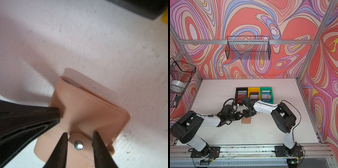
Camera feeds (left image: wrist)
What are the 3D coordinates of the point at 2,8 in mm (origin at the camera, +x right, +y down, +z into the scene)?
(-87, -76, 97)

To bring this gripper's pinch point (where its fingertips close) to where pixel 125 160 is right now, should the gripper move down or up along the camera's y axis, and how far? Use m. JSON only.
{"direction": "down", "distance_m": 0.035}

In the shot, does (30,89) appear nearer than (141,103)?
No

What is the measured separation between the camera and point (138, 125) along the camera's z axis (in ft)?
0.328

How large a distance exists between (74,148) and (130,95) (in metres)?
0.080

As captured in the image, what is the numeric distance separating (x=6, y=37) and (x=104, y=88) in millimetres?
123

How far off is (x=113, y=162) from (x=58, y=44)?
0.100 meters

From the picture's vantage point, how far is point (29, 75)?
4.34 inches

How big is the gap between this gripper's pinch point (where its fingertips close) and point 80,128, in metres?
0.009

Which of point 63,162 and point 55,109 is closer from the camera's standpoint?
point 63,162

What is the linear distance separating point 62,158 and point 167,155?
0.108 metres

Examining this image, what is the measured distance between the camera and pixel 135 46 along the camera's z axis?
0.082 m

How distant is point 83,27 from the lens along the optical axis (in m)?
0.085

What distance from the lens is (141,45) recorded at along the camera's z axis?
0.266 ft

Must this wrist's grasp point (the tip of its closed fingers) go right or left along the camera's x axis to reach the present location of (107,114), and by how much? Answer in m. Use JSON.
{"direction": "right", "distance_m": 0.025}

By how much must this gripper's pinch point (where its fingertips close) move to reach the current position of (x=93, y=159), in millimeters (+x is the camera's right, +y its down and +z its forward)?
(13, 28, 10)

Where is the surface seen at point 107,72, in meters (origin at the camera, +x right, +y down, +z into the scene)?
(0.022, -0.011, 0.091)

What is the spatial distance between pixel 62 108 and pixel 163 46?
106 millimetres

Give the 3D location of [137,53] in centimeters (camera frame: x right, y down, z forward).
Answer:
(4.6, -2.5, 8.3)

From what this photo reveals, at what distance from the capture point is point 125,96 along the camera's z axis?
0.311 ft

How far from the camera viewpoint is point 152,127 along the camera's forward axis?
0.318 ft

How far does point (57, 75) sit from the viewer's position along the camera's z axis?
0.103 meters

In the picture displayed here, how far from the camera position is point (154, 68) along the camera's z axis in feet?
0.274

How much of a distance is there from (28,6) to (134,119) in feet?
0.497
